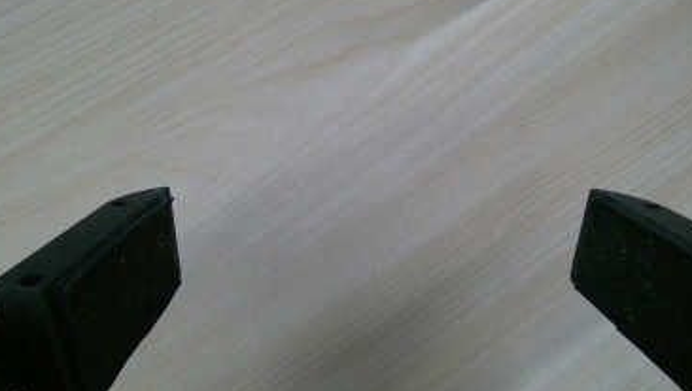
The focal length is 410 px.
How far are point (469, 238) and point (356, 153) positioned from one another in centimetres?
5.2

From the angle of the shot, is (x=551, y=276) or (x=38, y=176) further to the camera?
(x=38, y=176)

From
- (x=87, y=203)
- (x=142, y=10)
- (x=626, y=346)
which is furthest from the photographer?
(x=142, y=10)

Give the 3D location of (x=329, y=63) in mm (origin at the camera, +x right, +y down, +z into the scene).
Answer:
(-7, -56, 174)

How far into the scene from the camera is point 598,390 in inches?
4.92

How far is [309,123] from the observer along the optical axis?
0.164 meters

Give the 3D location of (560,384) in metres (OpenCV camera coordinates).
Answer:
(0.067, 0.059, 0.126)

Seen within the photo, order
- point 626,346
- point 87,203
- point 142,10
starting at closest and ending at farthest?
point 626,346 < point 87,203 < point 142,10

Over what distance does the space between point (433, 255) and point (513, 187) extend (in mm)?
39

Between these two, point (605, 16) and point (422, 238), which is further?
point (605, 16)

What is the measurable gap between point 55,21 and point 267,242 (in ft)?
0.503

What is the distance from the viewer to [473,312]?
136mm

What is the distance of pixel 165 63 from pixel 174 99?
0.065ft

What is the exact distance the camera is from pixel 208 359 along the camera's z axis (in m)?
0.137

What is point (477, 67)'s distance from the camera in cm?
16.8

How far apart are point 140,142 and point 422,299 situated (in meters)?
0.127

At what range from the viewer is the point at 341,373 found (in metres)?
0.132

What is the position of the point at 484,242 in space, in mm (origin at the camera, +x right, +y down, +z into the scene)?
(49, 17, 144)

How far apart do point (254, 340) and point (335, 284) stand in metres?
0.033

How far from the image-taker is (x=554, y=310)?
0.440 feet

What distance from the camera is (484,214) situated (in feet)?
0.482

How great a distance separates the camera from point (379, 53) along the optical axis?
173 millimetres
